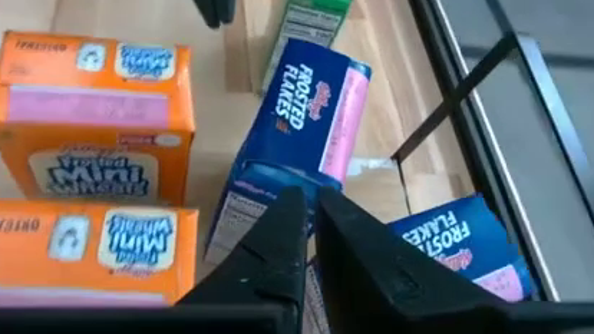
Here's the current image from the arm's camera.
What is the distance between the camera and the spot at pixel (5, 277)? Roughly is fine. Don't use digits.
thirteen centimetres
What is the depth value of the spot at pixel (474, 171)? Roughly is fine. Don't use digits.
forty-one centimetres
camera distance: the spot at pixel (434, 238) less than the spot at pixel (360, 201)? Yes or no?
yes
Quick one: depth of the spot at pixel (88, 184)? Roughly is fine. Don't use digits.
twenty centimetres
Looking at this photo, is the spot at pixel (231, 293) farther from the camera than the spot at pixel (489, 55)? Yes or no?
no
